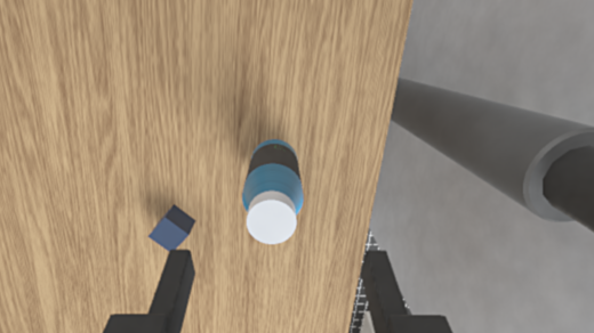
What distance separates point (130, 147) from the block @ (173, 228)? Reply in plain English. About 8.4 cm, straight-line.
depth of the bottle @ (272, 192)
Reply in plain English. Its depth is about 20.5 cm.
Estimate, in the real 3D scene, the distance from point (479, 248) to the bottle @ (272, 192). Reply in plain English. About 61.9 cm.
Taking depth into account, what's the distance between point (382, 71) and point (492, 115)? Reply in plain English. My estimate is 17.5 cm.
Identify the one closer to the camera: point (502, 201) or point (130, 147). Reply in plain English. It looks like point (130, 147) is nearer.
Point (580, 68) vs the block @ (173, 228): is the first one nearer the camera? Nope.
I'm wondering how far point (580, 68) is from point (502, 201). Reply in plain English. About 24.2 cm, straight-line.
Tell me the distance from the viewpoint to point (382, 71). Reply in plain English. Depth: 28.4 cm.
